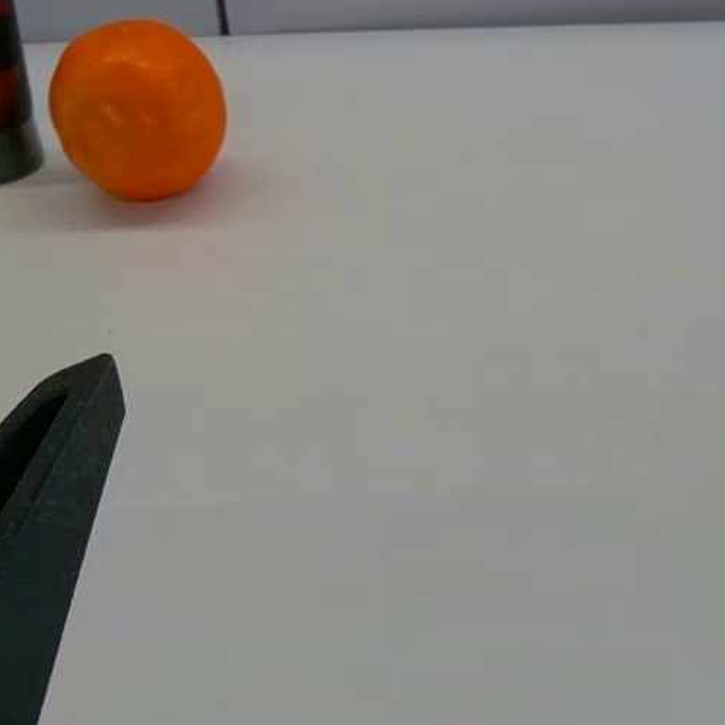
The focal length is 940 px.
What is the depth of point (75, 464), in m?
0.11
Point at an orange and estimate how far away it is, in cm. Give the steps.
Position in the image: (134, 94)
Edge pixels: (110, 24), (167, 196)
Size in the image = √((167 - 110)² + (196 - 24)²) = 181 px
Physical size ≈ 7.3 cm
Depth = focal length × physical size / size in the image = 940 × 7.3 / 181 = 37.9 cm
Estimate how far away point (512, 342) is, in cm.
34.0
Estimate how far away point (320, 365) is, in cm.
33.3
